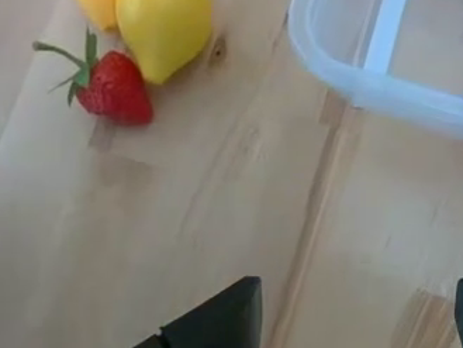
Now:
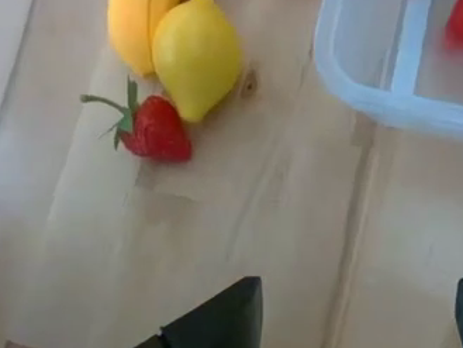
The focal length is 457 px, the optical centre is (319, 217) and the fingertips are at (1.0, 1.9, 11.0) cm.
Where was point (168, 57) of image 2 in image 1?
[133, 12]
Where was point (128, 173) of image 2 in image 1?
[81, 131]
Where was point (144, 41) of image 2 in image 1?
out of view
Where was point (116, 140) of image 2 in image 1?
[70, 94]
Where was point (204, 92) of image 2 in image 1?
[170, 53]
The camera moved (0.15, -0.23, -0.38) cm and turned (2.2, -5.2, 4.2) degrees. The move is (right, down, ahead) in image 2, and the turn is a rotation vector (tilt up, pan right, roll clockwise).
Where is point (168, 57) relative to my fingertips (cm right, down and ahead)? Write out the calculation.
In image 1: (133, 12)
Lens distortion: small
Without the rotation = (133, 12) rotated by (-2.2, 5.2, -4.2) degrees = (169, 51)
Disparity in y = 51 - 57 = -6 px, too small to triangulate
Depth ≈ 21.8 cm
Right of the camera = (x - centre x) · depth / focal length = (168 - 319) · 21.8 / 457 = -7.2 cm
Down from the camera = (y - centre y) · depth / focal length = (57 - 217) · 21.8 / 457 = -7.6 cm
From the fingertips = (right, down, depth) - fingertips = (-7.2, -7.6, 21.8) - (1.0, 1.9, 11.0) = (-8.2, -9.5, 10.8) cm
If I closed now, would that point be between the fingertips? no
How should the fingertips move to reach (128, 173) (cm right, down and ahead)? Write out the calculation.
In image 1: (81, 131)
Lens distortion: small
Without the rotation = (81, 131) rotated by (-2.2, 5.2, -4.2) degrees = (128, 168)
Disparity in y = 168 - 173 = -5 px, too small to triangulate
Depth ≈ 24.6 cm
Right of the camera = (x - centre x) · depth / focal length = (128 - 319) · 24.6 / 457 = -10.3 cm
Down from the camera = (y - centre y) · depth / focal length = (173 - 217) · 24.6 / 457 = -2.4 cm
From the fingertips = (right, down, depth) - fingertips = (-10.3, -2.4, 24.6) - (1.0, 1.9, 11.0) = (-11.3, -4.3, 13.6) cm
If I closed now, would that point be between the fingertips? no
